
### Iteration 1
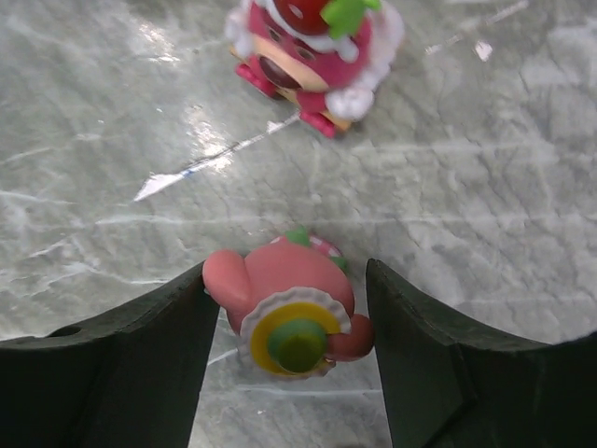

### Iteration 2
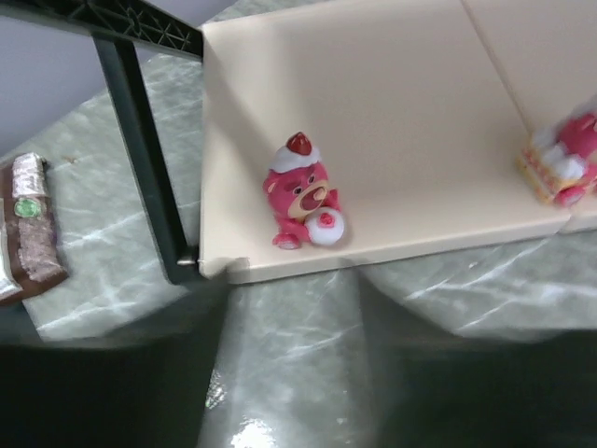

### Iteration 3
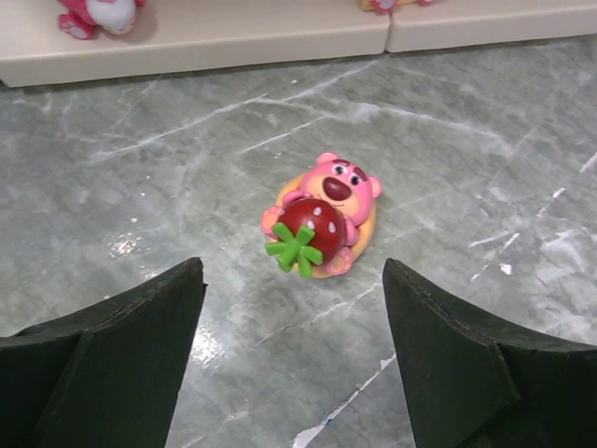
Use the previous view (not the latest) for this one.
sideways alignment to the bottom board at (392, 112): right by 7 centimeters
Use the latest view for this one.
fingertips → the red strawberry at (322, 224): 2 centimeters
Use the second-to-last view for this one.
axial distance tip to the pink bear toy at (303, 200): 5 centimeters
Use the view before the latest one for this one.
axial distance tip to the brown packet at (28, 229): 8 centimeters
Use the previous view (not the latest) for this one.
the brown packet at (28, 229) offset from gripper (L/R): left by 20 centimeters
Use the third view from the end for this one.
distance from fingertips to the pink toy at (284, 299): 4 centimeters
